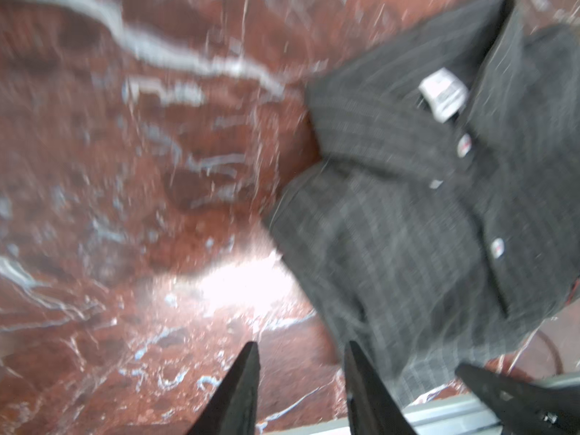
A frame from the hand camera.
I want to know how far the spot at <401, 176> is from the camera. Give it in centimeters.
14.5 cm
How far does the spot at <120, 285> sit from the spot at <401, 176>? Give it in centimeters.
17.1 cm
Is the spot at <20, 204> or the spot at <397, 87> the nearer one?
The spot at <20, 204>
